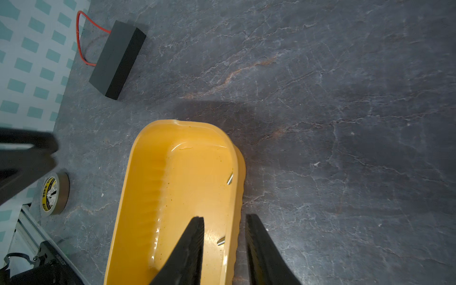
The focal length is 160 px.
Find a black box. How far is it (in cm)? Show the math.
Pixel: (125, 39)
Opposite edges: (101, 92), (132, 25)
Apparent size = sqrt((132 - 101)^2 + (92 - 25)^2) = 74 px
Actual size ≈ 16.0 cm
Depth = focal length * actual size / apparent size = 160 * 16.0 / 74 = 34.6 cm
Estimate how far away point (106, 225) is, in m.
0.325
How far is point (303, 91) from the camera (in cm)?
20.9
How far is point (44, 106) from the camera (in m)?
0.521
